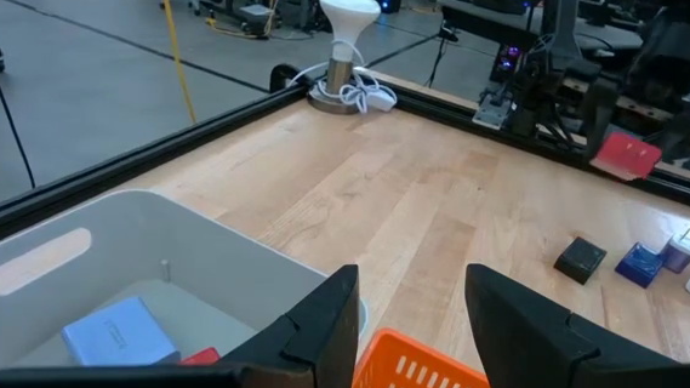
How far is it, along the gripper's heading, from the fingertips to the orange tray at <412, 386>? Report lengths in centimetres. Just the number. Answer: 9.5
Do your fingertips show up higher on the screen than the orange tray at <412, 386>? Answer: yes
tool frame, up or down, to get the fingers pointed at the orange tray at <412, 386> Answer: down
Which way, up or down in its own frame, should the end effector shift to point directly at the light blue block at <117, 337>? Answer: down
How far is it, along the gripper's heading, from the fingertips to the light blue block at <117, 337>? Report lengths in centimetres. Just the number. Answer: 9.8
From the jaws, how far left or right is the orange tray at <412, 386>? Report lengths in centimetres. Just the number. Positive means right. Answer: +1.4
